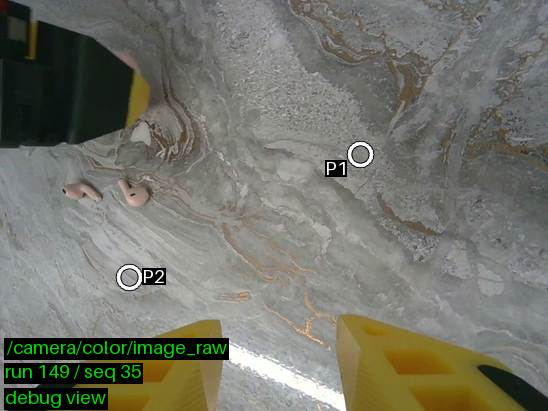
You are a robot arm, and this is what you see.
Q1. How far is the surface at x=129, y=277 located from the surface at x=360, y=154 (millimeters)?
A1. ~192 mm

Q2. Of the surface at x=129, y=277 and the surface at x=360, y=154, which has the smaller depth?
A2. the surface at x=360, y=154

